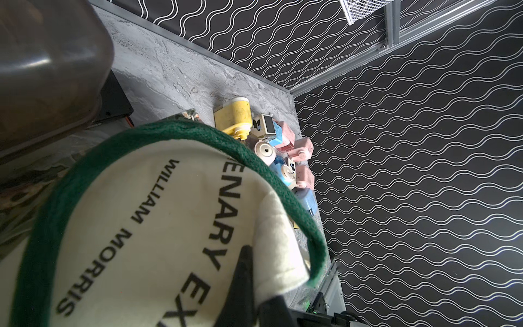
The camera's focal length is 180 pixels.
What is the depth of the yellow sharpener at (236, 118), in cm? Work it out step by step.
True size ≈ 8.7 cm
Opposite edges: (214, 121), (251, 117)
Size in the image = √((251 - 214)² + (121 - 117)²) = 37 px
Depth = focal length · true size / size in the image = 180 · 8.7 / 37 = 42.3 cm
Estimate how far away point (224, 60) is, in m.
0.53
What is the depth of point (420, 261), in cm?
63.8
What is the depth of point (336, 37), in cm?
58.0
